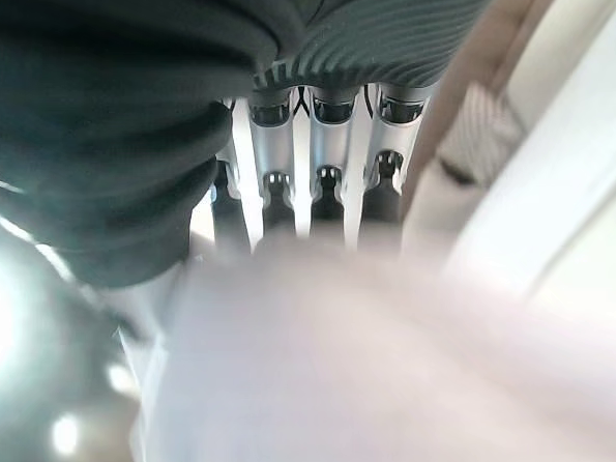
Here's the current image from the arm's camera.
What depth does the camera see the surface at <391, 109> at?
=> 12.1 centimeters
Calculate the distance from the surface at <68, 271> to the surface at <168, 387>.
=> 3.8 centimeters
From the camera's point of view, which is nearer: the surface at <168, 387> or the surface at <187, 49>?
=> the surface at <187, 49>
The surface at <119, 331> vs the surface at <551, 357>: is the first one farther from the camera? True or false?
=> false
Quick check: how far is the surface at <346, 333> from the surface at <551, 357>?
=> 6.7 centimeters
distance from camera to the surface at <346, 333>?
=> 9.1 centimeters
What depth does the camera see the surface at <68, 271> at?
=> 7.8 centimeters
